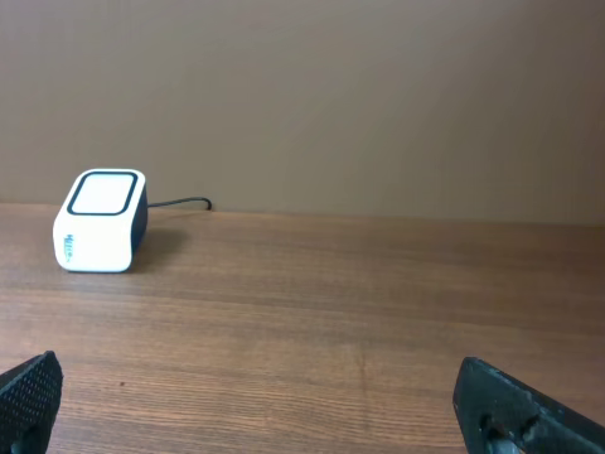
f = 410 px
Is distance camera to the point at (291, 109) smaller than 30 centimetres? No
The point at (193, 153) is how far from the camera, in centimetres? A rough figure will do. 59 centimetres
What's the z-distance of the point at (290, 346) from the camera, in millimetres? 369 millimetres
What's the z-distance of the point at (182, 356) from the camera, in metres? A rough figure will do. 0.35 metres
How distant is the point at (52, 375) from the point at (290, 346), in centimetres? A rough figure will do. 30 centimetres
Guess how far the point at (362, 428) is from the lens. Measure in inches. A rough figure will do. 12 inches
